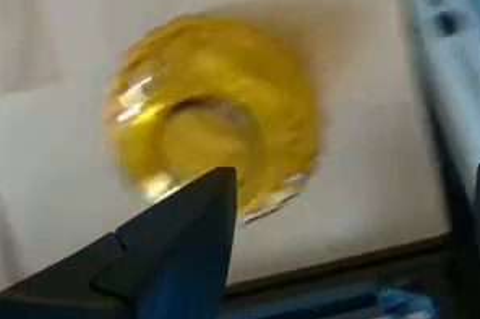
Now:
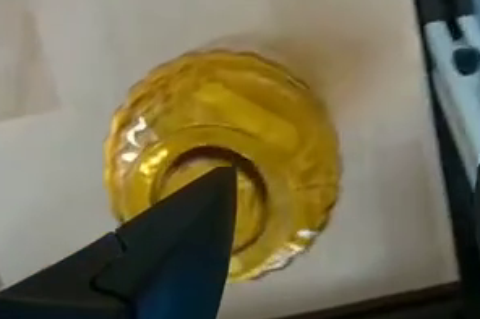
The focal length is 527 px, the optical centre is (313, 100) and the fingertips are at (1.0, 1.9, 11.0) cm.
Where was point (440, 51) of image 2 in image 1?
[420, 15]
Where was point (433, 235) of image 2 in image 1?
[423, 191]
